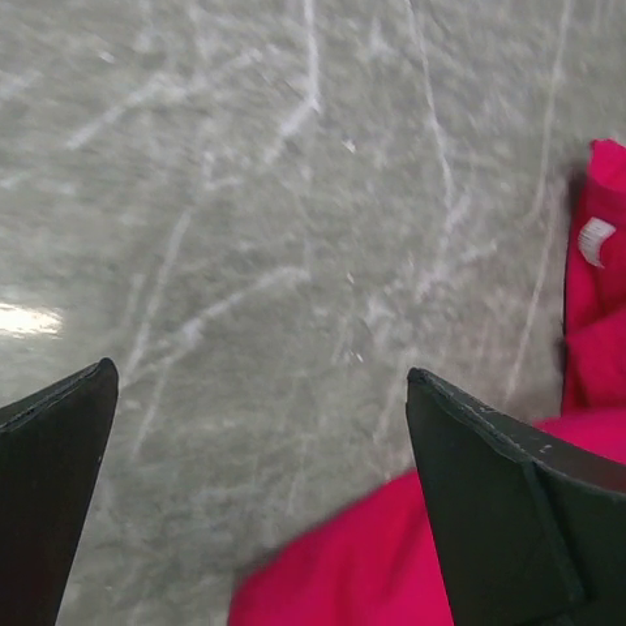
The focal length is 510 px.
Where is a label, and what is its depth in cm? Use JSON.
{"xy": [596, 231], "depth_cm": 43.9}
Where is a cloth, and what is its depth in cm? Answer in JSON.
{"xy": [364, 570], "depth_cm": 31.4}
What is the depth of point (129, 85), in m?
0.320
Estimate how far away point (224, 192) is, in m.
0.336
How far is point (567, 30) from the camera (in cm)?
51.2
